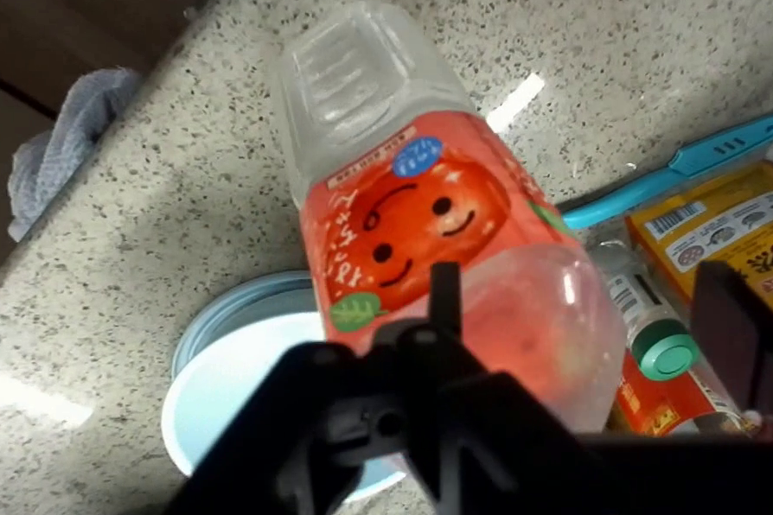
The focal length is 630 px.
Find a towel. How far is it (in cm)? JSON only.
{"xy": [51, 154], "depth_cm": 45.4}
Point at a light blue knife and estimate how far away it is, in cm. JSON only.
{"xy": [708, 154], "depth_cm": 46.7}
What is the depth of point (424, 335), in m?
0.122
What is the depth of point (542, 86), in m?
0.414
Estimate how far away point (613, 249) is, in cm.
48.5
